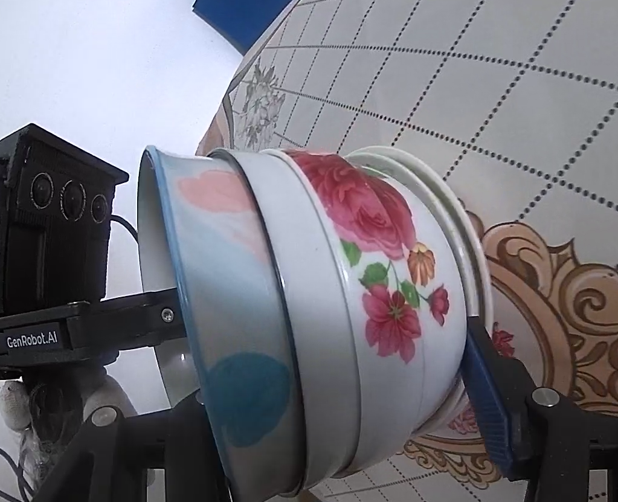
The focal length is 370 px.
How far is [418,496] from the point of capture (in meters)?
0.27

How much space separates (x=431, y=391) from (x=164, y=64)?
1.09m

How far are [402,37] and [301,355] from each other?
261mm

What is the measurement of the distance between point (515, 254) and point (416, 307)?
128mm

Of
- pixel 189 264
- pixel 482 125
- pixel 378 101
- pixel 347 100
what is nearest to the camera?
pixel 189 264

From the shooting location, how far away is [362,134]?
301 millimetres

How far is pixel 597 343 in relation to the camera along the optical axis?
5.58 inches

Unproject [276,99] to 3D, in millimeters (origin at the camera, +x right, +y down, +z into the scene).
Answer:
(-47, -194, 457)

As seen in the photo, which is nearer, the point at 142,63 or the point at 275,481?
the point at 275,481

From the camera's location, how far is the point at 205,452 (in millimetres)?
69

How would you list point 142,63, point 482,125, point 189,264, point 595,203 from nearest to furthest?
point 189,264 < point 595,203 < point 482,125 < point 142,63

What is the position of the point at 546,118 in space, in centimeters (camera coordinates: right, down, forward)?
(12.2, -6.9, 15.7)

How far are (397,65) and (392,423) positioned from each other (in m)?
0.25

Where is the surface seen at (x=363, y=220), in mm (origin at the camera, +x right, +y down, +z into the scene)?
(13, -8, 91)

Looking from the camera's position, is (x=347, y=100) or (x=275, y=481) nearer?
(x=275, y=481)

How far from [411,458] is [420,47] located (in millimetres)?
333

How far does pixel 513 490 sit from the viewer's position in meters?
0.19

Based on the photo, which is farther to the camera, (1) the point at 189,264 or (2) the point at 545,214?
(2) the point at 545,214

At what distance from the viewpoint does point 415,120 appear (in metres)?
0.24

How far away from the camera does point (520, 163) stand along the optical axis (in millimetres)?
175

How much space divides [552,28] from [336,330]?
192 millimetres

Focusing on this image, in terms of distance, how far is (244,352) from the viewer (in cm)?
7.1

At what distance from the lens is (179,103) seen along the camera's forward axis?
935 mm
